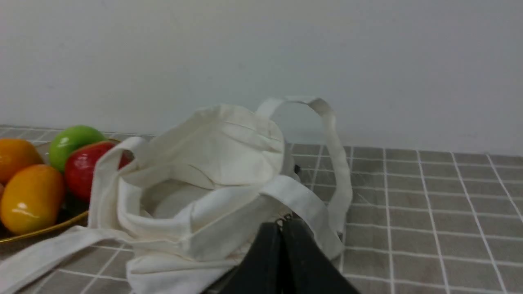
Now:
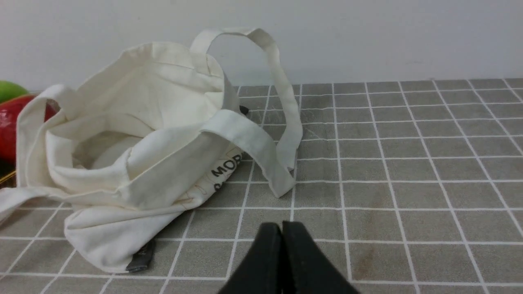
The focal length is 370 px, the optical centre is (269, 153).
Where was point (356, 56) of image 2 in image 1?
[409, 125]
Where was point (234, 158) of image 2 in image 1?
[285, 217]
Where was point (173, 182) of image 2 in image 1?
[228, 237]
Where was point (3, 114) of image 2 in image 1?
[84, 158]
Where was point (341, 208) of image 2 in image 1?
[390, 280]
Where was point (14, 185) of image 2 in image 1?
[85, 224]
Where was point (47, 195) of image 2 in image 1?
[115, 238]
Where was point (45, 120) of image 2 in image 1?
[119, 167]
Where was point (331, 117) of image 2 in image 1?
[381, 183]
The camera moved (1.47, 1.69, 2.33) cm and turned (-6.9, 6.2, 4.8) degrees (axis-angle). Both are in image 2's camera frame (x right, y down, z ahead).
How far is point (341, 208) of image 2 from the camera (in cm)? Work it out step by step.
In image 1: (390, 280)
Lens distortion: small
Without the rotation = (390, 280) rotated by (6.9, -6.2, -4.8) degrees = (352, 221)
Parallax in y = 221 - 208 = 13 px
Pixels from centre = 221 - 153 = 68 px
Depth = (focal length * move down - pixels from centre * move ahead) / parallax = (370 * 1.69 - 68 * 2.33) / 13 = (625.3 - 158.44) / 13 = 466.86 / 13 = 35.9 cm
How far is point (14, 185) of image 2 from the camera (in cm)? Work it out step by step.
In image 1: (85, 224)
Lens distortion: small
Without the rotation = (85, 224) rotated by (6.9, -6.2, -4.8) degrees = (41, 199)
Parallax in x = 41 - 14 = 27 px
Pixels from centre = 41 - 269 = -228 px
Depth = (focal length * move right - pixels from centre * move ahead) / parallax = (370 * 1.47 - (-228) * 2.33) / 27 = (543.9 - (-531.24)) / 27 = 1075.14 / 27 = 39.8 cm
